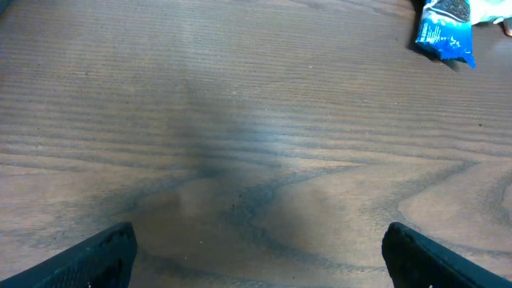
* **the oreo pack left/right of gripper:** right
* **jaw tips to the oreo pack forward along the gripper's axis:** 214mm
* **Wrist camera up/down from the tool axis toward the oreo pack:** up
